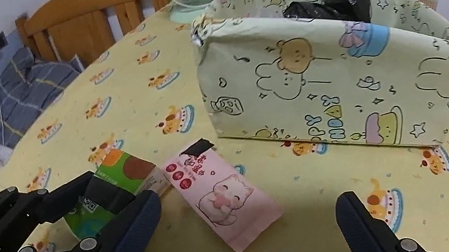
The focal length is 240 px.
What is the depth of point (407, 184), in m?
0.149
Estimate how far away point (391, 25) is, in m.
0.227
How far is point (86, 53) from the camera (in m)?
0.784
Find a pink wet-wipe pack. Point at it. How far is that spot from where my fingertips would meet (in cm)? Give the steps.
Where the fingertips would meet: at (250, 194), depth: about 12.9 cm
Pink wet-wipe pack: at (235, 209), depth: about 14.3 cm
Ahead = object depth - fingertip depth = 14.3 - 12.9 = 1.4 cm
Right of the fingertips: about -0.9 cm
Down from the fingertips: about 1.3 cm
Straight-line distance = sqrt(ahead^2 + right^2 + down^2) = sqrt(1.4^2 + (-0.9)^2 + 1.3^2) = 2.1 cm
